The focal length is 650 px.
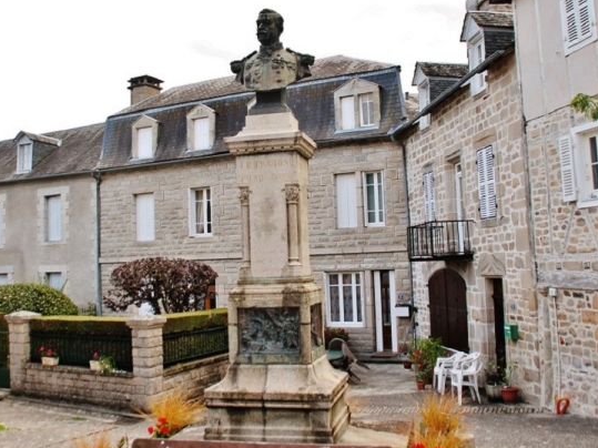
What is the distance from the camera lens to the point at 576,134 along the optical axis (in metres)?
9.02

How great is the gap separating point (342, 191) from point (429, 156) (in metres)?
3.07

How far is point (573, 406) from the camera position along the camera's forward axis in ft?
30.5

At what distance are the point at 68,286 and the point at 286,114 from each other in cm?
1556

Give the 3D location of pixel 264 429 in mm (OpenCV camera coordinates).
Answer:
(-304, 1808, 5703)

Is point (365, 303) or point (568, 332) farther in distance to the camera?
point (365, 303)

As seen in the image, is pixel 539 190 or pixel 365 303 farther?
pixel 365 303

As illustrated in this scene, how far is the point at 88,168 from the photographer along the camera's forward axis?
64.5 ft

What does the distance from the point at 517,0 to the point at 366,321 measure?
8.26 meters

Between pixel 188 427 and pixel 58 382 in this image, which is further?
pixel 58 382

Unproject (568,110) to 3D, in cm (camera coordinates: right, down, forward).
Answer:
(375, -158, 914)

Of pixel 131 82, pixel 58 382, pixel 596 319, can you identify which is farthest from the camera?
pixel 131 82

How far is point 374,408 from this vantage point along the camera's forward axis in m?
10.0

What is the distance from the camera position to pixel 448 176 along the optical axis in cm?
1312

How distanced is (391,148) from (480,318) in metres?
5.61

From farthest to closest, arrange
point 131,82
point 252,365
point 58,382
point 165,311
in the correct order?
point 131,82 → point 165,311 → point 58,382 → point 252,365

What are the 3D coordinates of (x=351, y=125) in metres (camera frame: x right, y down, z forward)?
(1.31, -2.47, 16.34)

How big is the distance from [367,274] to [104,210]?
8398 mm

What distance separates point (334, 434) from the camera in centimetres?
570

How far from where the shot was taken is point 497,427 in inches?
335

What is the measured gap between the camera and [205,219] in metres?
17.9

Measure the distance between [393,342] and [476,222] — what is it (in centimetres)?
473

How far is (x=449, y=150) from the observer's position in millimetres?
12929
